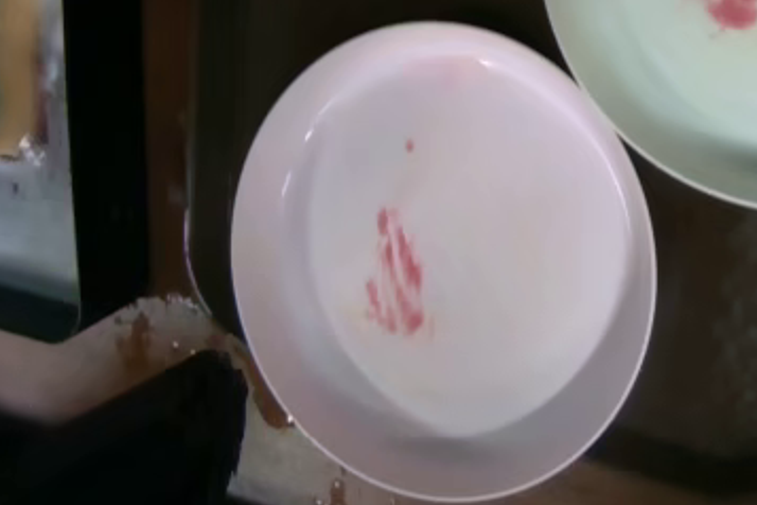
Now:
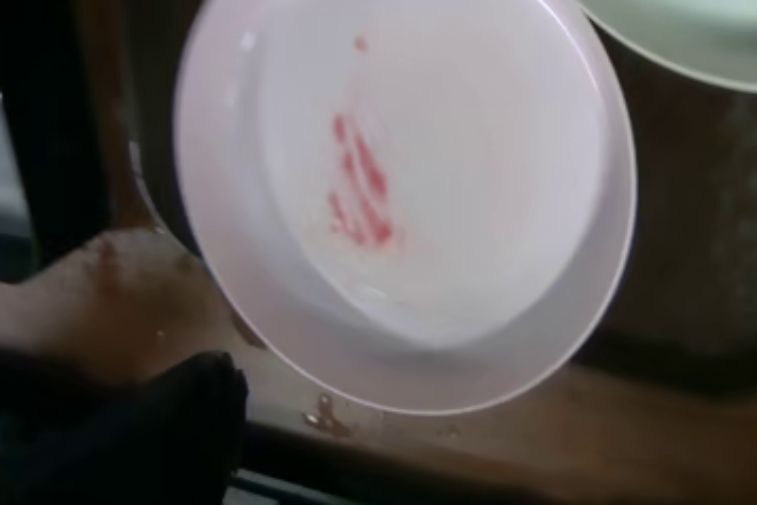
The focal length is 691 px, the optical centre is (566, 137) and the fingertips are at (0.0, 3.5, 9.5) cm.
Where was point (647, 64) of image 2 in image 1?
[668, 181]
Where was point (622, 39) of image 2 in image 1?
[647, 157]
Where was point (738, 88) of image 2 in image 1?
[750, 206]
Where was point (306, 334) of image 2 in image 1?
[331, 413]
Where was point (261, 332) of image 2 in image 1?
[286, 405]
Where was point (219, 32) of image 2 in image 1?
[283, 126]
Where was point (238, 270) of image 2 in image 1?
[273, 347]
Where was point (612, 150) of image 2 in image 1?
[633, 258]
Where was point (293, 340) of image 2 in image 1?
[317, 417]
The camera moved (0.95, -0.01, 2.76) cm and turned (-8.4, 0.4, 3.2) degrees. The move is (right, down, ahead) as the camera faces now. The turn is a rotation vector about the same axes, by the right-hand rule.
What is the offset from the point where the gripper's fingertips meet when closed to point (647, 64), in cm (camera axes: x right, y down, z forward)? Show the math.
Match in image 1: (668, 181)
Lens distortion: small
Without the rotation = (668, 181) rotated by (8.4, -0.4, -3.2) degrees = (663, 74)
Shift in x = 663 - 647 = 16 px
Pixels from centre = 663 - 566 = 97 px
Depth = (focal length * move right - pixels from centre * move ahead) / shift = (691 * 0.95 - 97 * 2.76) / 16 = (656.45 - 267.72) / 16 = 388.73 / 16 = 24.3 cm
Right of the camera = (x - centre x) * depth / focal length = (647 - 566) * 24.3 / 691 = 2.8 cm
Down from the camera = (y - centre y) * depth / focal length = (64 - 137) * 24.3 / 691 = -2.6 cm
Offset = (right, down, depth) - fingertips = (2.8, -2.6, 24.3) - (0.0, 3.5, 9.5) = (2.8, -6.1, 14.8) cm
Is that point where the fingertips would close? no
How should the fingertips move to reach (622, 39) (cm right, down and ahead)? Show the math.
Match in image 1: (647, 157)
Lens distortion: small
Without the rotation = (647, 157) rotated by (8.4, -0.4, -3.2) degrees = (641, 51)
Shift in x = 641 - 622 = 19 px
Pixels from centre = 641 - 566 = 75 px
Depth = (focal length * move right - pixels from centre * move ahead) / shift = (691 * 0.95 - 75 * 2.76) / 19 = (656.45 - 207) / 19 = 449.45 / 19 = 23.7 cm
Right of the camera = (x - centre x) * depth / focal length = (622 - 566) * 23.7 / 691 = 1.9 cm
Down from the camera = (y - centre y) * depth / focal length = (39 - 137) * 23.7 / 691 = -3.4 cm
Offset = (right, down, depth) - fingertips = (1.9, -3.4, 23.7) - (0.0, 3.5, 9.5) = (1.9, -6.9, 14.2) cm
Is that point where the fingertips would close? no
